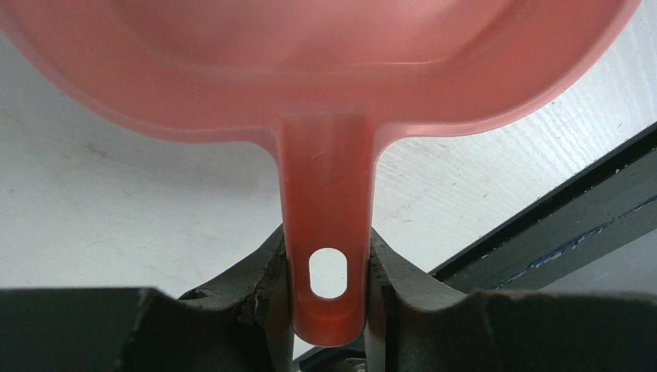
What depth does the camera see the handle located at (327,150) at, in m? Approx. 0.093 metres.
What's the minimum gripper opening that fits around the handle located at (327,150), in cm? Approx. 2.6 centimetres.
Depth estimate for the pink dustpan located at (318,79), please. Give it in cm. Approx. 11.0 centimetres.
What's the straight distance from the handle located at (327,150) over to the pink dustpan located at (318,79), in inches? Approx. 1.2 inches.
